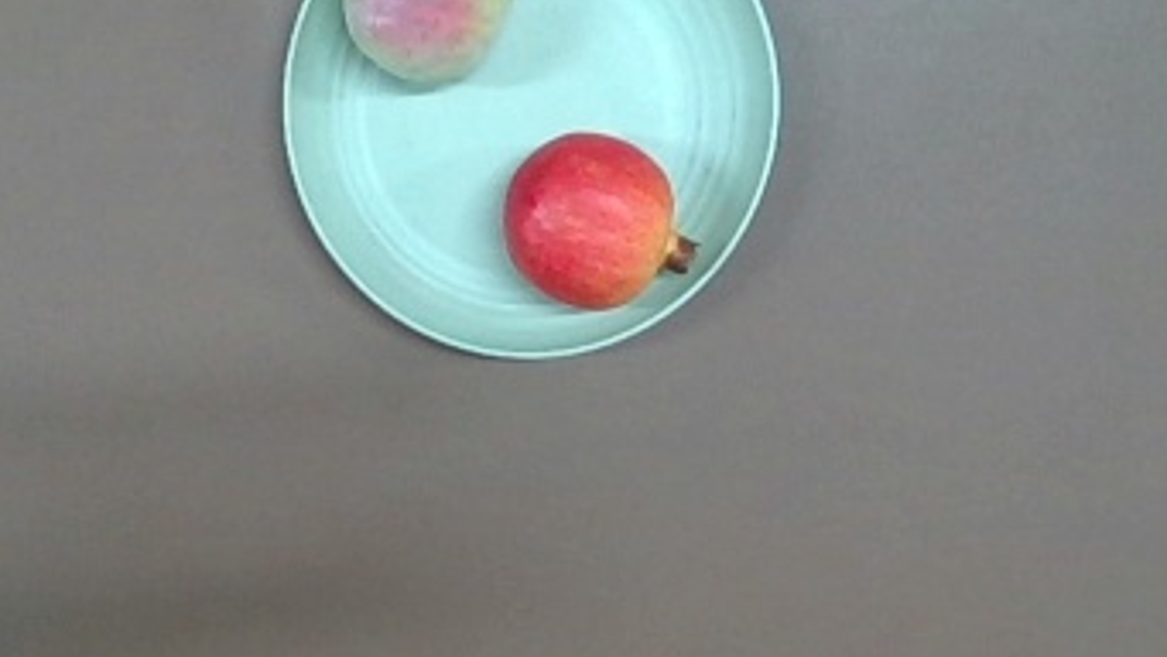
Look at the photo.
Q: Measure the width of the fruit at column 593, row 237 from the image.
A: 7.6 centimetres
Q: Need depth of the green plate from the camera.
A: 60.4 centimetres
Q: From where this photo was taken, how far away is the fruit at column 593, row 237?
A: 56.3 centimetres
